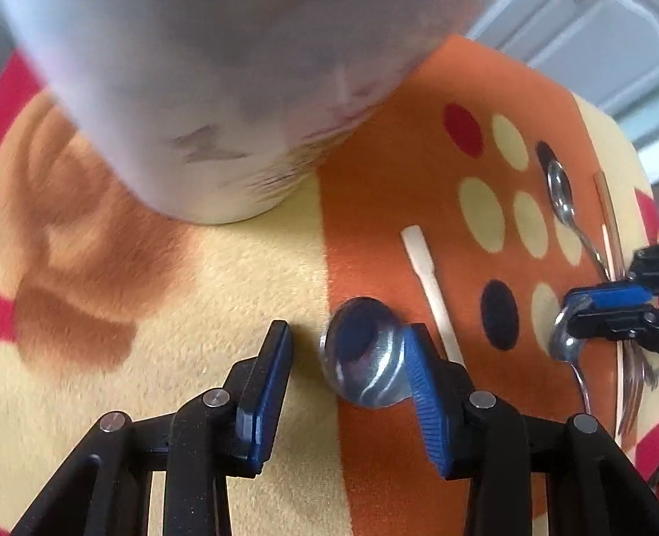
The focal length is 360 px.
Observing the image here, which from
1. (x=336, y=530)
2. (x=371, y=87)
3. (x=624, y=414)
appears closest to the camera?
(x=371, y=87)

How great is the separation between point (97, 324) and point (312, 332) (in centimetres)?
8.2

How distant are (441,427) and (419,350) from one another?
34 mm

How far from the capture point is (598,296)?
6.37 inches

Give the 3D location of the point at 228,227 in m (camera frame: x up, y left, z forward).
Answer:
(0.015, 0.039, 0.132)

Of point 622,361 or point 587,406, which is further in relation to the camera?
point 622,361

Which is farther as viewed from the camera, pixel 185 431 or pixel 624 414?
pixel 624 414

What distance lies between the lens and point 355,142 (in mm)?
159

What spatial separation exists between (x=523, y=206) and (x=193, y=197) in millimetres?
181

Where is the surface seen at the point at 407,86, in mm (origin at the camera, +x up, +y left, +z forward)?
(103, -44, 180)

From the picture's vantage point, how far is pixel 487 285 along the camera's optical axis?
0.165m

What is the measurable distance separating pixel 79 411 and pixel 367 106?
0.136 meters

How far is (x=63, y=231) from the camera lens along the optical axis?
11.0 cm

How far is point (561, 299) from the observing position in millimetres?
182

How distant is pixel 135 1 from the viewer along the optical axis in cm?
2.6

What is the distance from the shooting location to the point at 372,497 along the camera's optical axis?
0.408 ft

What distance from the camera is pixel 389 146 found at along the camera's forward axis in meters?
0.165

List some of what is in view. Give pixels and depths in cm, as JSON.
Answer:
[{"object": "bowl", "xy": [246, 74], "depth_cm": 4.3}, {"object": "floral mug", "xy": [214, 74], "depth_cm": 4.2}]
